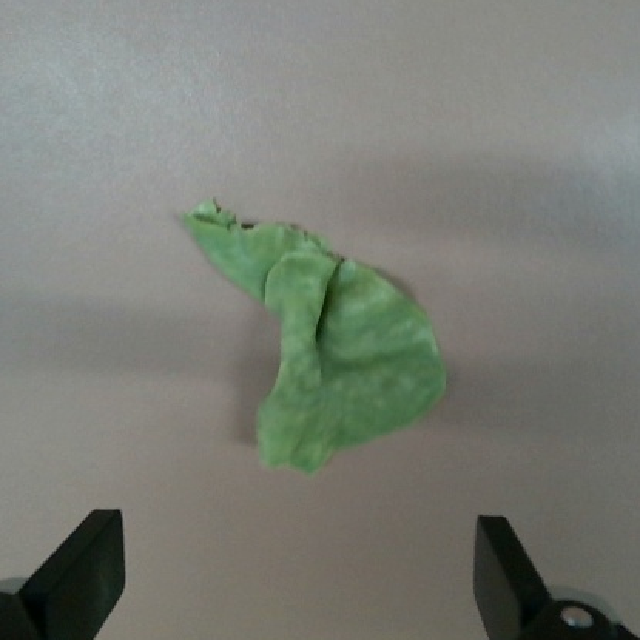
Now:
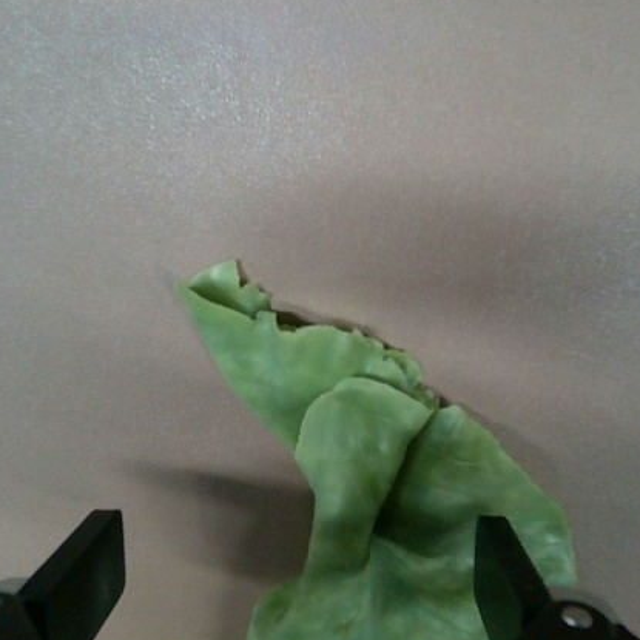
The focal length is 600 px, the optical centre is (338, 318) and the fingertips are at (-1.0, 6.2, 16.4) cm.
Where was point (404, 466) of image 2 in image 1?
[327, 298]
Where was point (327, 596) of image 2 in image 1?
[296, 373]
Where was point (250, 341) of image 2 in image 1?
[228, 242]
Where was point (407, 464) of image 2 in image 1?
[329, 296]
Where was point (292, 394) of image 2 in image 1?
[257, 267]
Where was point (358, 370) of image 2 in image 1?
[292, 247]
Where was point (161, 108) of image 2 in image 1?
[154, 118]
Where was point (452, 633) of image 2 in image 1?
[370, 386]
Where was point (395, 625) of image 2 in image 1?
[337, 386]
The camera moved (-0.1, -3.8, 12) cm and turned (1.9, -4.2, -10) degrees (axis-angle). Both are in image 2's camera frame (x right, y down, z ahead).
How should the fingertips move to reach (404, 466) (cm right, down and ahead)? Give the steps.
Match in image 1: (327, 298)
Lens distortion: small
With the camera's turn undone = (327, 298) rotated by (-1.9, 4.2, 10) degrees = (373, 320)
Shift in y = 320 - 466 = -146 px
Pixels from centre = 320 - 318 = 2 px
Depth = (focal length * move down - pixels from centre * move ahead) / shift = (600 * (-3.8) - 2 * 12) / (-146) = (-2280 - 24) / (-146) = -2304 / (-146) = 15.8 cm
Right of the camera = (x - centre x) * depth / focal length = (404 - 338) * 15.8 / 600 = 1.7 cm
Down from the camera = (y - centre y) * depth / focal length = (466 - 318) * 15.8 / 600 = 3.9 cm
Offset = (right, down, depth) - fingertips = (1.7, 3.9, 15.8) - (-1.0, 6.2, 16.4) = (2.7, -2.3, -0.6) cm
Would closing now pinch that exact spot? no
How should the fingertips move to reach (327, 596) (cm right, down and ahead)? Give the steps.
Match in image 1: (296, 373)
Lens distortion: small
With the camera's turn undone = (296, 373) rotated by (-1.9, 4.2, 10) degrees = (329, 389)
Shift in y = 389 - 596 = -207 px
Pixels from centre = 389 - 318 = 71 px
Depth = (focal length * move down - pixels from centre * move ahead) / shift = (600 * (-3.8) - 71 * 12) / (-207) = (-2280 - 852) / (-207) = -3132 / (-207) = 15.1 cm
Right of the camera = (x - centre x) * depth / focal length = (327 - 338) * 15.1 / 600 = -0.3 cm
Down from the camera = (y - centre y) * depth / focal length = (596 - 318) * 15.1 / 600 = 7.0 cm
Offset = (right, down, depth) - fingertips = (-0.3, 7.0, 15.1) - (-1.0, 6.2, 16.4) = (0.7, 0.8, -1.3) cm
Would closing now pinch that exact spot? yes
